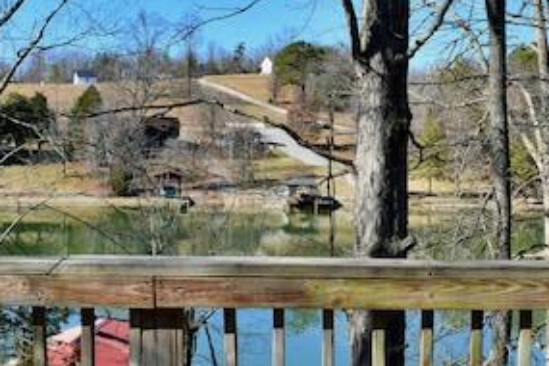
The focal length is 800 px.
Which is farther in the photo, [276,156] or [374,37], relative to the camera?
[276,156]

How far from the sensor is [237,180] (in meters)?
10.6

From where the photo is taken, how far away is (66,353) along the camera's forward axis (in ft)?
39.1

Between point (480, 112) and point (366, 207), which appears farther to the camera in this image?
point (480, 112)

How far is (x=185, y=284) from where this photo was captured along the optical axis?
172cm

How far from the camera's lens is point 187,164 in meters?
12.1

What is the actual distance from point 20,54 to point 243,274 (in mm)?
7238

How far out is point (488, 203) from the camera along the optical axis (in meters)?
7.14

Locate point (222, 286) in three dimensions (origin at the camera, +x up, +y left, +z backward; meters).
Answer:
(-0.22, 0.11, -1.71)

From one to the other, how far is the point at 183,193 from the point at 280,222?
416 cm

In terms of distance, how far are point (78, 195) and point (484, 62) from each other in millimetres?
4621

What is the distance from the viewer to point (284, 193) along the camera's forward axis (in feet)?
29.5

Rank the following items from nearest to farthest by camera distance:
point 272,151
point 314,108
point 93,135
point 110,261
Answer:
point 110,261, point 314,108, point 93,135, point 272,151

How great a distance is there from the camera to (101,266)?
171 centimetres

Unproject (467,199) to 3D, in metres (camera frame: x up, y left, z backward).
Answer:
(-0.16, -1.94, -8.02)

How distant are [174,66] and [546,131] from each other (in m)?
4.45

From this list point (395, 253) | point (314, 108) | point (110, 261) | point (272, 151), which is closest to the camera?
point (110, 261)

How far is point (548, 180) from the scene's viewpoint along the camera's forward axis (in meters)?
8.42

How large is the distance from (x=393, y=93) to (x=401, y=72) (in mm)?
98

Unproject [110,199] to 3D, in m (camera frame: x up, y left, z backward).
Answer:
(-0.23, 2.30, -11.39)

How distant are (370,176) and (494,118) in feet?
11.8

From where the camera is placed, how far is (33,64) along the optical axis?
9.18m

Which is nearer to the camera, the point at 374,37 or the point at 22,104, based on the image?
the point at 374,37
